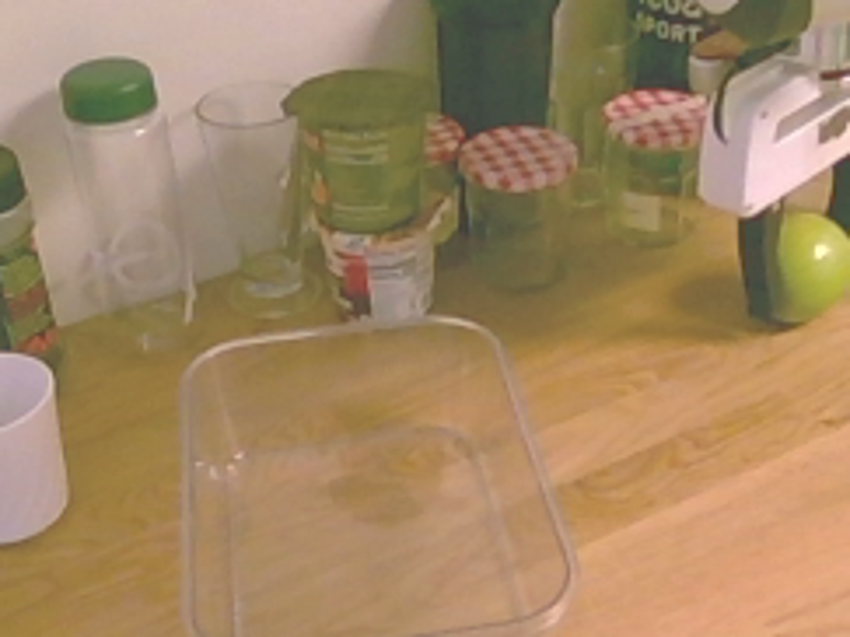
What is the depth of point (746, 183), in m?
0.80
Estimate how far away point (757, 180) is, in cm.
80.3
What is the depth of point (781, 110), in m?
0.79
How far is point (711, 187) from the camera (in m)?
0.81
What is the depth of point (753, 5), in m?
0.66
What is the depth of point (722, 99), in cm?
77.4
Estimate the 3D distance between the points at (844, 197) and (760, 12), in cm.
28.9
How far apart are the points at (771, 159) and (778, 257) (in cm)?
8.2
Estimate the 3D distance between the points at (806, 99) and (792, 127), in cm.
1.8
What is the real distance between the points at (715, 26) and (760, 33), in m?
0.03
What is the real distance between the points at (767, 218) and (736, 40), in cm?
17.6
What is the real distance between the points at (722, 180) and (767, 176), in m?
0.03
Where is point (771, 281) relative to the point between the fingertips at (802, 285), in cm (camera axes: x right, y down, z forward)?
-3.4, 0.3, -5.3
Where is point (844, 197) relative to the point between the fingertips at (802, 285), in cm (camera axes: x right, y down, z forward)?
2.5, -5.7, -1.0
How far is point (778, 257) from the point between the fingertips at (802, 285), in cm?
6.9
